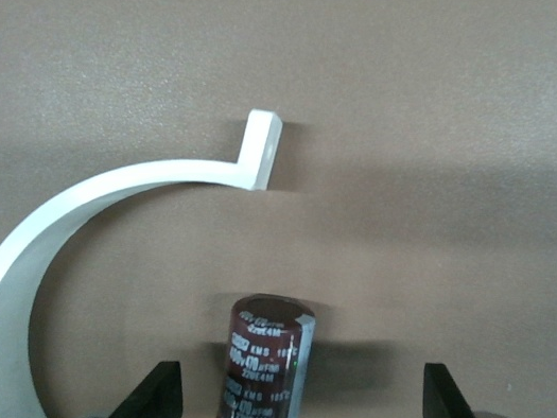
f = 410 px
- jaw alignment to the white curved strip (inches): 3.7 left, then 2.1 up
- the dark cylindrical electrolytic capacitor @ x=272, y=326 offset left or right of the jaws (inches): 0.3 left
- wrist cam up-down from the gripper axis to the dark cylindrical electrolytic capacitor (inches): 1.3 up
